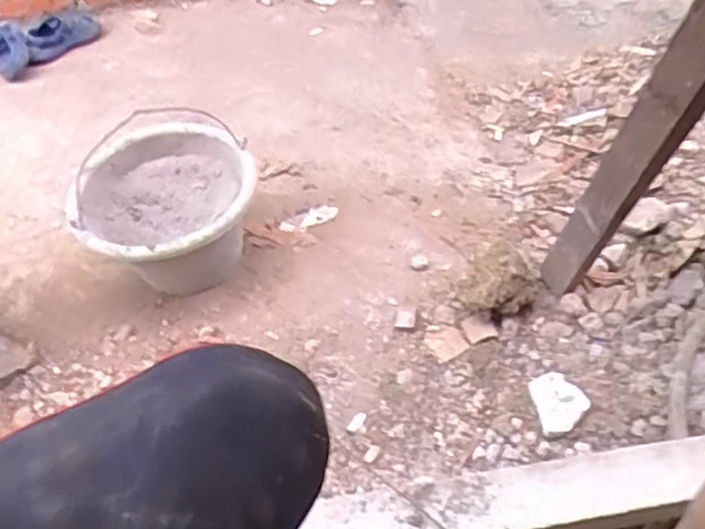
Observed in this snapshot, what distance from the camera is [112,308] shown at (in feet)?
3.476

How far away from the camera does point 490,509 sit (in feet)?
2.201

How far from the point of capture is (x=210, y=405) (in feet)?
1.192

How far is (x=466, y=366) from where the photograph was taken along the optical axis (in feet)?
3.065

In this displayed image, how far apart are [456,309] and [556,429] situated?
222mm

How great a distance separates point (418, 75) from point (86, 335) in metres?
0.782

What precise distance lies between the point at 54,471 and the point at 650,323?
803 mm

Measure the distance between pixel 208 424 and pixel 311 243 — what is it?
0.760 m

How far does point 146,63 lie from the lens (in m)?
1.472

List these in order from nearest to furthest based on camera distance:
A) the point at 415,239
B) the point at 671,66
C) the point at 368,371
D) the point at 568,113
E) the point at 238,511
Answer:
the point at 238,511 < the point at 671,66 < the point at 368,371 < the point at 415,239 < the point at 568,113

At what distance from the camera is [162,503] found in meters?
0.346

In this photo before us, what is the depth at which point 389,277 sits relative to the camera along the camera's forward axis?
3.426 feet

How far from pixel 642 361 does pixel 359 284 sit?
40.7 cm

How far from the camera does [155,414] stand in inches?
14.28

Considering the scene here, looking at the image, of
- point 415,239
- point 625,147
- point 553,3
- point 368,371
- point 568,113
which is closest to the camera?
point 625,147

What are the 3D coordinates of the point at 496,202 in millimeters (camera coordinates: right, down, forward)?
(247, -105, 1180)

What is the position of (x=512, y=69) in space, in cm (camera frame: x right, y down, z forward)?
(32.4, -39.3, 140.2)

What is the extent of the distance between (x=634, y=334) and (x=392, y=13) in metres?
0.909

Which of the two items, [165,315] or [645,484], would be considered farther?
[165,315]

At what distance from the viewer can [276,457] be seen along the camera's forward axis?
36.3cm

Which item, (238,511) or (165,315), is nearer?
(238,511)

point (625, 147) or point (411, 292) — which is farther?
point (411, 292)

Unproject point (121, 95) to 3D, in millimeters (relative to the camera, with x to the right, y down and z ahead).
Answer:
(-450, -330, 1379)
